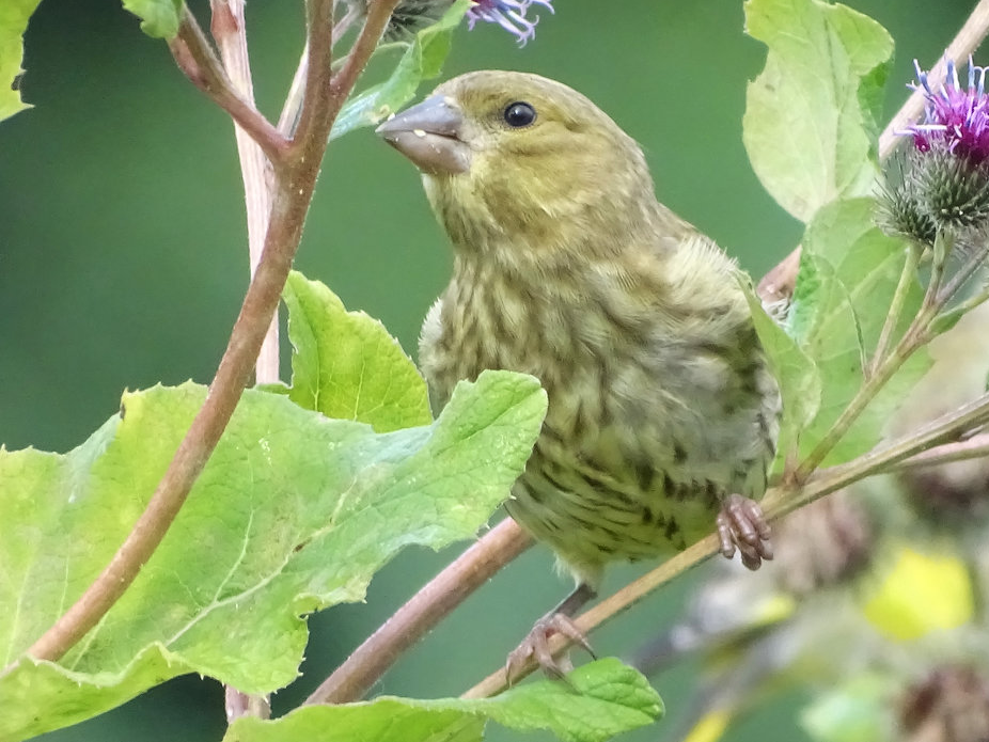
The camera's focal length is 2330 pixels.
Q1. The bird — how wide is it in reality?
A1. 62 mm.

Q2. How far from the camera would you say the bird is?
A2. 427 mm.

